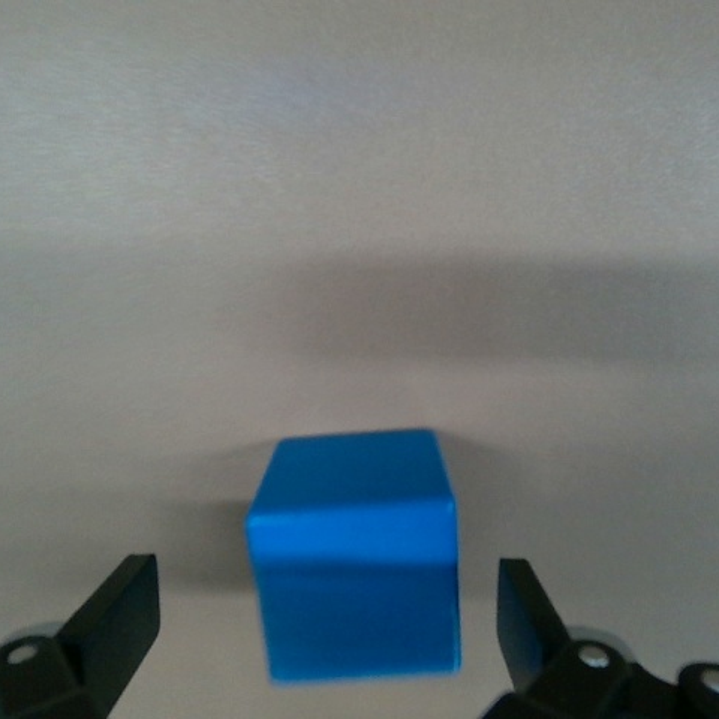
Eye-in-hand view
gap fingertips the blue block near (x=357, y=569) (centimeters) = 3
